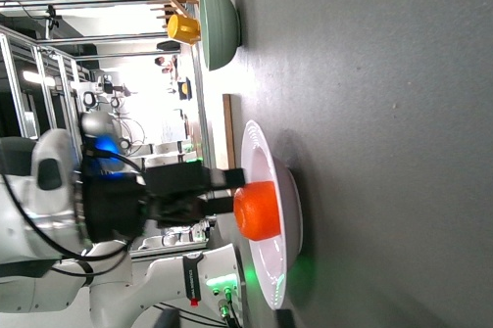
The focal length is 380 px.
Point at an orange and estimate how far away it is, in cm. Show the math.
Position in the image: (256, 211)
Opposite edges: (252, 183), (260, 238)
Span in the image = √((260 - 252)² + (238 - 183)²) = 56 px
Real span ≈ 6.1 cm
Depth = focal length · real span / span in the image = 380 · 6.1 / 56 = 41.4 cm
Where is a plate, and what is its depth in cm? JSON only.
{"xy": [273, 254], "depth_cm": 48.5}
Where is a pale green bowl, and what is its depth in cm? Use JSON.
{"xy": [219, 21], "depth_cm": 58.0}
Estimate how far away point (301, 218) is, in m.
0.398
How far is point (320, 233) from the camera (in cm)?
34.7
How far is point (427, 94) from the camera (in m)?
0.179
